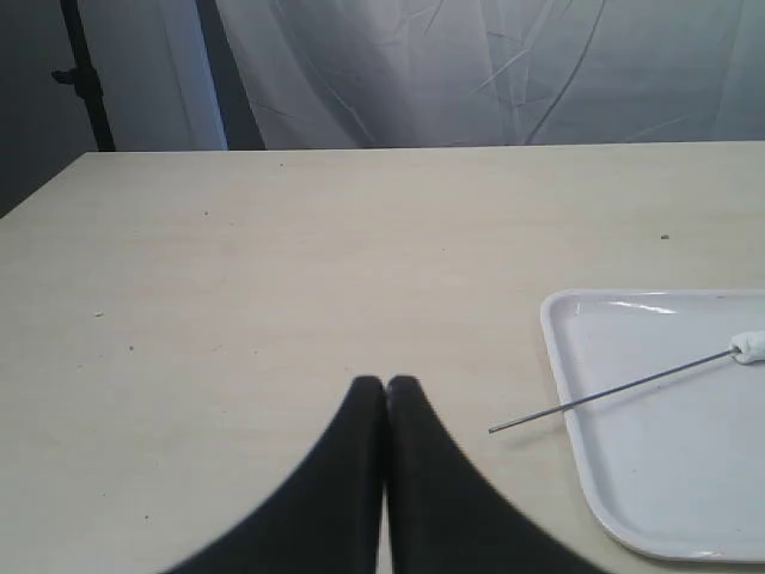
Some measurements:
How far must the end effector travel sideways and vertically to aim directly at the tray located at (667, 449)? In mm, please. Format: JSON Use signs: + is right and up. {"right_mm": 150, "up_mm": -131}
